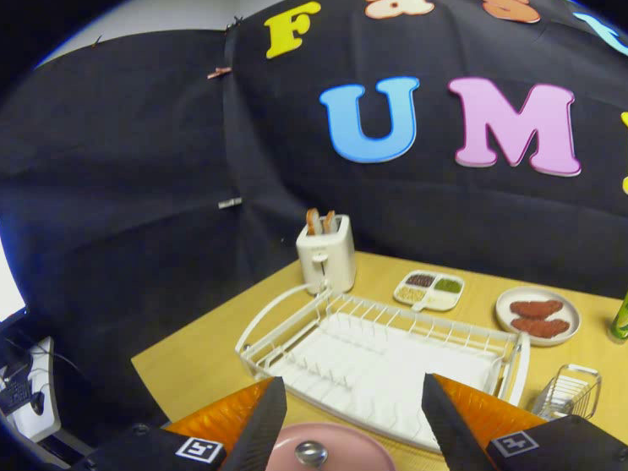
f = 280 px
Comparing the round pink plate at x=365, y=463 and the white toaster at x=325, y=259, the smaller distance from the camera belongs to the round pink plate.
The surface at x=410, y=100 has a depth from the camera of 67.7 cm.
Of the surface at x=210, y=386 and the surface at x=515, y=210, the camera is closer to the surface at x=210, y=386.
Looking at the surface at x=367, y=150 and the surface at x=242, y=270, what sits nearer the lens is the surface at x=367, y=150.
Taking depth into account, the round pink plate at x=365, y=463 and the surface at x=244, y=79 are 136.5 cm apart.
The vector from the surface at x=515, y=210 to the surface at x=400, y=325 has a length of 48.9 cm.
Relative to the camera, the surface at x=244, y=79 sits at a depth of 97.9 cm.
Going straight from the surface at x=210, y=386 to the white toaster at x=325, y=259 covers 39.5 cm.
